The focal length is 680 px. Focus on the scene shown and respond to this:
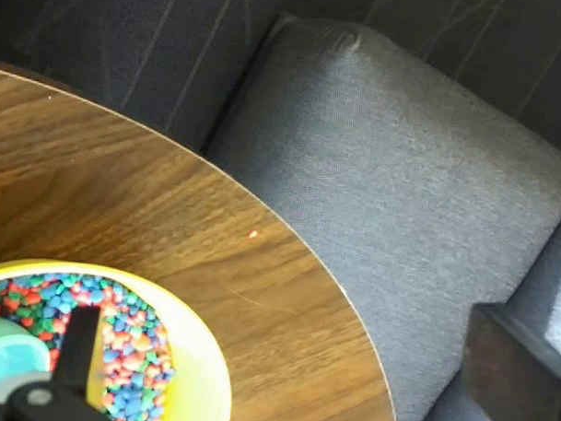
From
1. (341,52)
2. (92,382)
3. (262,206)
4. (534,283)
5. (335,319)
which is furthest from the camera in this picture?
(534,283)

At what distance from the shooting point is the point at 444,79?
52.54 inches

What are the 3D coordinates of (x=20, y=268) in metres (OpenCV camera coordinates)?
(-0.106, 0.024, 0.264)

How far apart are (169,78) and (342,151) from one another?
1.416 feet

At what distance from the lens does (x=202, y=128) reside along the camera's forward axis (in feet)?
5.020

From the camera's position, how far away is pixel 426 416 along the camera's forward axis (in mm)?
1577

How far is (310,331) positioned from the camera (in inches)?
16.12

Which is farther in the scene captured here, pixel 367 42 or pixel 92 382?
pixel 367 42

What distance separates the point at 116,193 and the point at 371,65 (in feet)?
3.179

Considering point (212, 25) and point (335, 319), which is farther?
point (212, 25)

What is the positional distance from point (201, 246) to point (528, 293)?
1.292m

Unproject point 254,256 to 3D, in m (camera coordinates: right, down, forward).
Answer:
(-0.015, 0.025, 0.370)

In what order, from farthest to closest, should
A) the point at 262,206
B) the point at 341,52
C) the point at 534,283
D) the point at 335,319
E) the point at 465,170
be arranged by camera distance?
1. the point at 534,283
2. the point at 465,170
3. the point at 341,52
4. the point at 335,319
5. the point at 262,206

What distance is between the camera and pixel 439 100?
1.294m

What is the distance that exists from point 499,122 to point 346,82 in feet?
1.108

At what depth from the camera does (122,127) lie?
308mm

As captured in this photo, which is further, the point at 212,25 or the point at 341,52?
the point at 212,25

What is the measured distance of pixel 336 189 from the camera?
1.262m

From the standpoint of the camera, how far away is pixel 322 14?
1550 mm

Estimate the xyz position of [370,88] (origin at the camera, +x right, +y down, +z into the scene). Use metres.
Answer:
(0.150, -0.210, 1.231)

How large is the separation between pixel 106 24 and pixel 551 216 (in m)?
0.972

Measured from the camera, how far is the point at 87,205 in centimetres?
31.5

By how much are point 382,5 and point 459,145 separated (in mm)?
457
